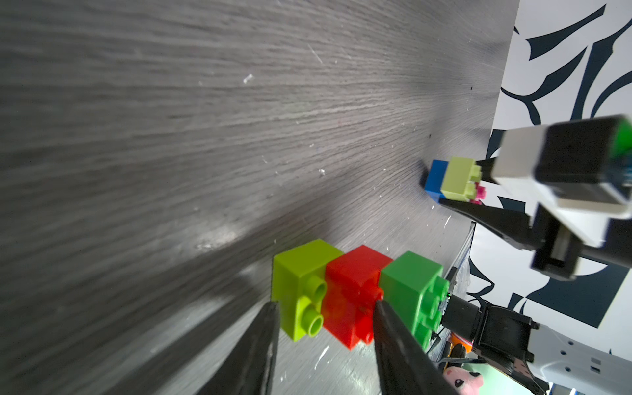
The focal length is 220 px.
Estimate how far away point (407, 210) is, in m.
0.215
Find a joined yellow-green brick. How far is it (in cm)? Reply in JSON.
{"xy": [464, 173], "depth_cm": 20.0}
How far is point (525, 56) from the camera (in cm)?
50.0
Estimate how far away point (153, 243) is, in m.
0.066
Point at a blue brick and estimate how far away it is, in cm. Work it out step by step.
Pixel: (439, 165)
Opposite edges: (433, 199), (438, 160)
Size in pixels = √((438 - 433)² + (199 - 160)²) = 39 px
Actual size ≈ 3.9 cm
Depth = focal length · actual size / size in pixels = 220 · 3.9 / 39 = 22.0 cm
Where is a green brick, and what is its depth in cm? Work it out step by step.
Pixel: (299, 285)
Opposite edges: (272, 280), (324, 295)
Size in pixels = √((324 - 272)² + (295 - 280)²) = 54 px
Actual size ≈ 2.4 cm
Depth = focal length · actual size / size in pixels = 220 · 2.4 / 54 = 9.8 cm
